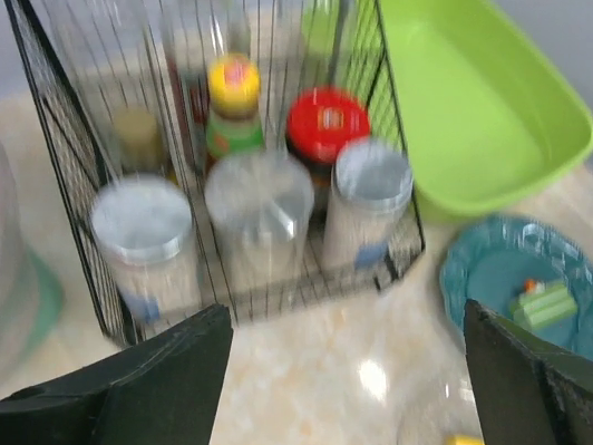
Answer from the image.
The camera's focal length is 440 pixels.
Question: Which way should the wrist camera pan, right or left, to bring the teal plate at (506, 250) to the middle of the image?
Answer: Right

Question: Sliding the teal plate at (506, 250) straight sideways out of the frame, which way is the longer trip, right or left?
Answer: Left

